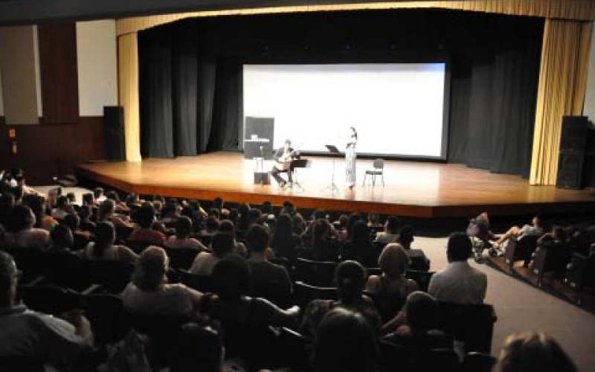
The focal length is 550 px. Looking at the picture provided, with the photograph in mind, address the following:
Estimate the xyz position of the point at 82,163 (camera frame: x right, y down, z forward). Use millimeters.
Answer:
(-5669, -599, 14562)

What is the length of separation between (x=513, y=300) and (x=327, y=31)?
405 inches

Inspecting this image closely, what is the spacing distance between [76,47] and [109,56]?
0.91 m

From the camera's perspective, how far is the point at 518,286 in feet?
20.9

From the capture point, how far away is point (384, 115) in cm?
1529

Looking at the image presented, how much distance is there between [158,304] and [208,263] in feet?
3.03

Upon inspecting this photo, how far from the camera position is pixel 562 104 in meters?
11.5

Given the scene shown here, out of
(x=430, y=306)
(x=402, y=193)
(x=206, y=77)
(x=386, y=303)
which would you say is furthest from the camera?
(x=206, y=77)

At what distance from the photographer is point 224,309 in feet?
10.1

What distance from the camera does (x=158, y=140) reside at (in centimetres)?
1591

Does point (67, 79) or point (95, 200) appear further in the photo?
point (67, 79)

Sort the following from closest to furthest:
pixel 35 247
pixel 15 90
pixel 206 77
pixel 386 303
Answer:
pixel 386 303 → pixel 35 247 → pixel 15 90 → pixel 206 77

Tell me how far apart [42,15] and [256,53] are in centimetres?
958

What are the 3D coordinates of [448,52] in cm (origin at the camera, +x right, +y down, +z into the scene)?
(392, -346, 1428)

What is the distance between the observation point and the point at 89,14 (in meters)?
6.01

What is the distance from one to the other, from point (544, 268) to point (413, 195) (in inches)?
156

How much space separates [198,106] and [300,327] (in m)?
14.4

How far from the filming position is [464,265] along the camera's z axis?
166 inches

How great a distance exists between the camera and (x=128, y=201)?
809 centimetres

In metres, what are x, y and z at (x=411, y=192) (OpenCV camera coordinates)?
(2.14, 0.12, 10.34)

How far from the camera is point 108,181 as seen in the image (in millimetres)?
12188

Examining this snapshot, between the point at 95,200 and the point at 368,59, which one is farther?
the point at 368,59
